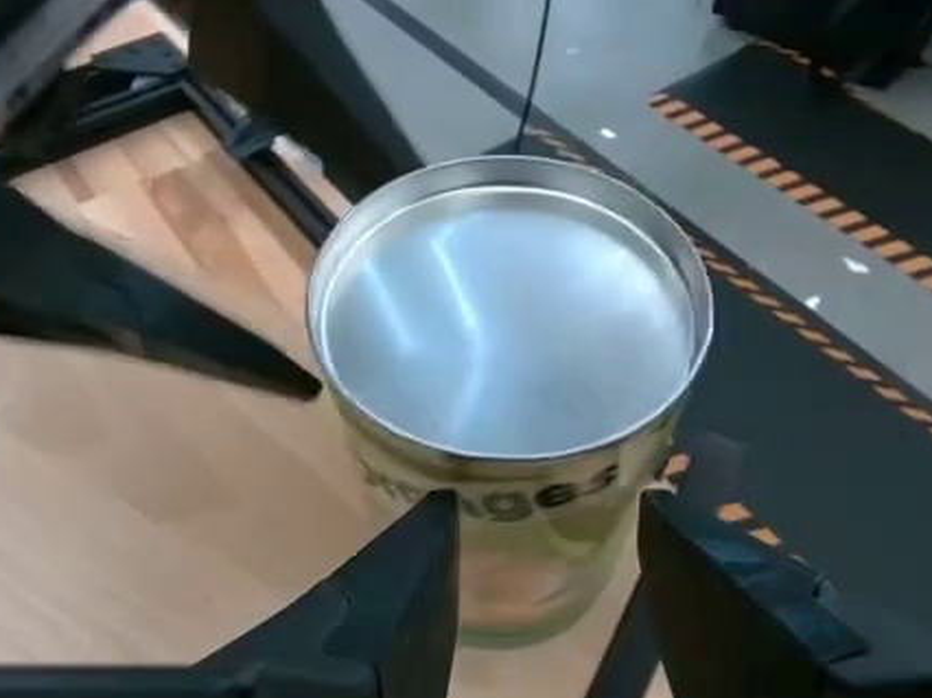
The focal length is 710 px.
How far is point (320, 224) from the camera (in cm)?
46.9
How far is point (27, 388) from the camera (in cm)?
22.6
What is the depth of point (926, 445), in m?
1.371
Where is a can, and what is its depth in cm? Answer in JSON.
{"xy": [508, 289], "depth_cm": 12.9}
